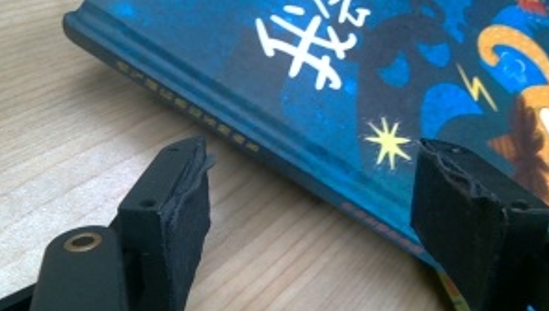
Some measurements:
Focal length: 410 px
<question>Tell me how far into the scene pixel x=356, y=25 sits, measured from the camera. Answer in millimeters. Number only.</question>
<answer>148</answer>
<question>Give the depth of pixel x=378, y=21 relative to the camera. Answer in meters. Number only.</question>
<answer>0.153</answer>
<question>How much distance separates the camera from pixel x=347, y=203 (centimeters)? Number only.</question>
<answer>12.2</answer>
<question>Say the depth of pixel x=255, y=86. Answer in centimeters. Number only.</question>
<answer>12.4</answer>
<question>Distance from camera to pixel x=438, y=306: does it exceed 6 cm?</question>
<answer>yes</answer>
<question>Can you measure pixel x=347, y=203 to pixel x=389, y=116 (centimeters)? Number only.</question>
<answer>3.5</answer>
